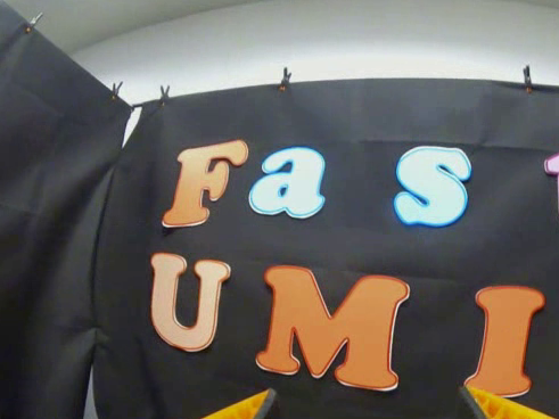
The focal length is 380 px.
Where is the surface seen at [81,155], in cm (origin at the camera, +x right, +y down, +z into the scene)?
(-68.7, -23.0, 115.0)

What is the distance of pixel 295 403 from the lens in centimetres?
74.3

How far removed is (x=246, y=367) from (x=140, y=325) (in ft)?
1.198

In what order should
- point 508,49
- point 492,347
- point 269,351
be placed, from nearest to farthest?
1. point 492,347
2. point 269,351
3. point 508,49

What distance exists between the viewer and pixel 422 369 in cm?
66.3

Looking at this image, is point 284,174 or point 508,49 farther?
point 508,49

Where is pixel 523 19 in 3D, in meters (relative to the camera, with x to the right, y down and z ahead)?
(1.128, -1.168, 1.385)

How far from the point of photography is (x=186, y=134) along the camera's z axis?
1147 mm

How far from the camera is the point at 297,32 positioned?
171.6cm

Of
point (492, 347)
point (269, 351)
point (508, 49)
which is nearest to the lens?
point (492, 347)

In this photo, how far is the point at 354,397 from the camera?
69.7cm

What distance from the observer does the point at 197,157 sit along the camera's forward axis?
1082 mm

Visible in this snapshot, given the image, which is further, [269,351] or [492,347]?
[269,351]

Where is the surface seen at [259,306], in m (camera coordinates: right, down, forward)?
(-0.052, 0.253, 0.850)

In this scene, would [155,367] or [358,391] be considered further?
[155,367]

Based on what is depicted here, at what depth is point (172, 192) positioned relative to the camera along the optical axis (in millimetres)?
1068

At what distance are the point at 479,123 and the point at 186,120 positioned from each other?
87.3 cm

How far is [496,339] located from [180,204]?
0.887 m

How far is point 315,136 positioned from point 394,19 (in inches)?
45.08

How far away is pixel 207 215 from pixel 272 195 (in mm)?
194

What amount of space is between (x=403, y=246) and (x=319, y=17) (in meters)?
1.567

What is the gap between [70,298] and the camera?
3.275ft

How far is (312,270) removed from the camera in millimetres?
823
